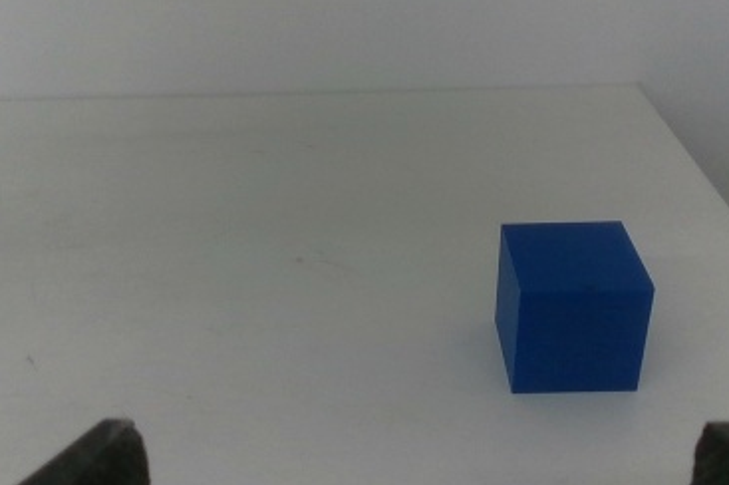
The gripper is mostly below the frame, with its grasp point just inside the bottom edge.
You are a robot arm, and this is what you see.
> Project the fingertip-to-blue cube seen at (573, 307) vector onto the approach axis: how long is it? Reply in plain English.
212 millimetres in the pointing direction.
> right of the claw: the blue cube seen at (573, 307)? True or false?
true
